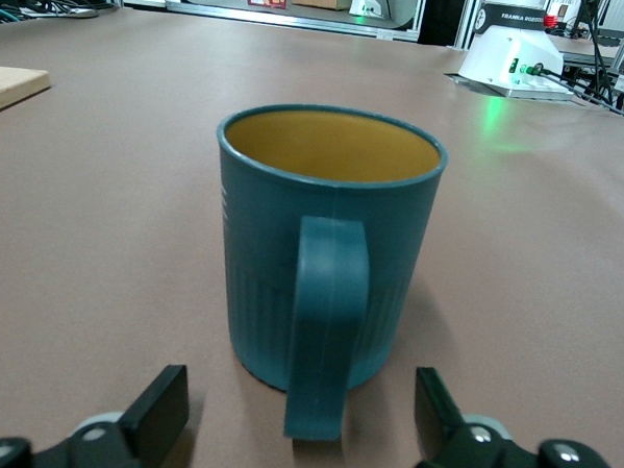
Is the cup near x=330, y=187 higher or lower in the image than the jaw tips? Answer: higher
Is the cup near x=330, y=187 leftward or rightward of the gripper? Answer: right
